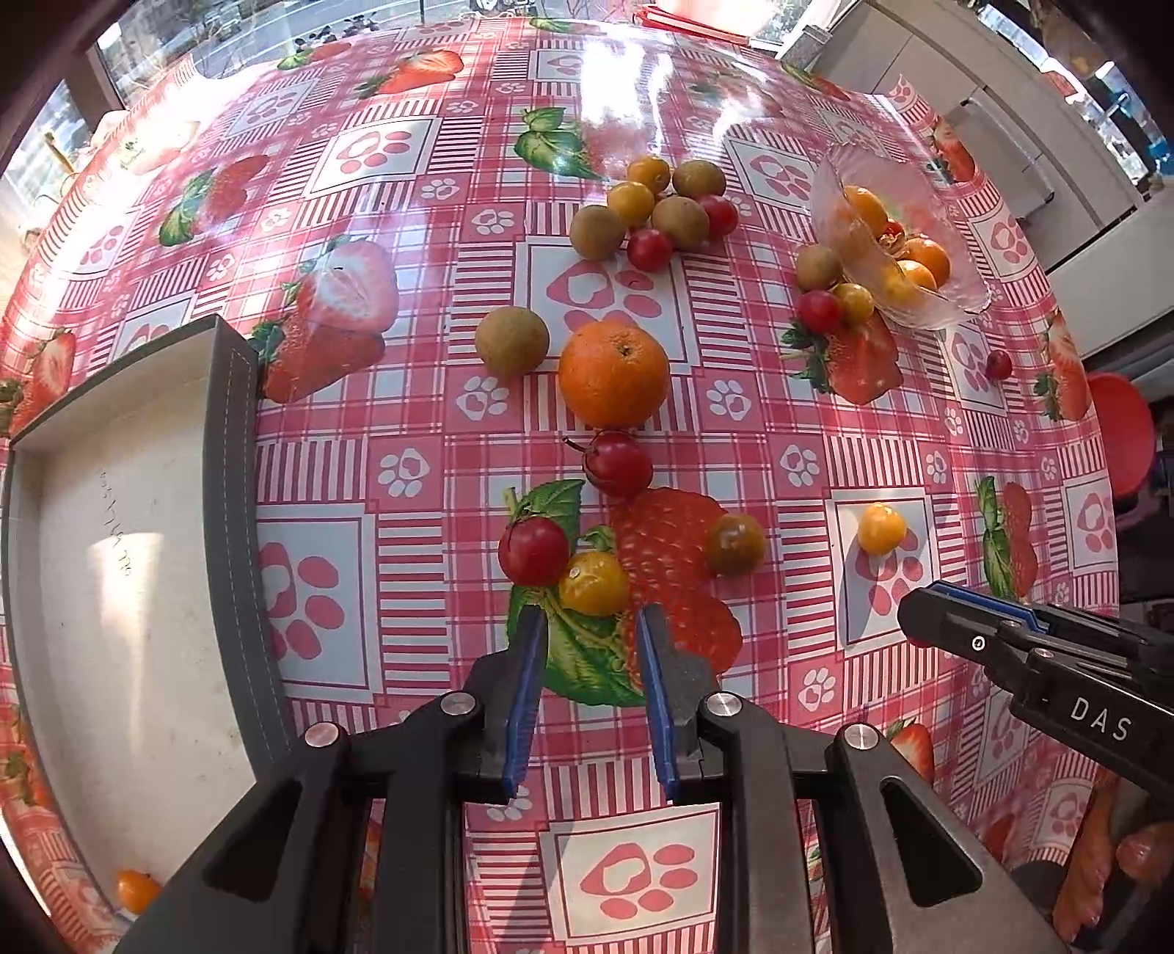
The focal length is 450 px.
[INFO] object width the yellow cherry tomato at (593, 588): 0.023 metres
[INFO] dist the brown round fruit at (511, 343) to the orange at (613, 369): 0.038 metres
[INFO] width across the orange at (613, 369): 0.037 metres
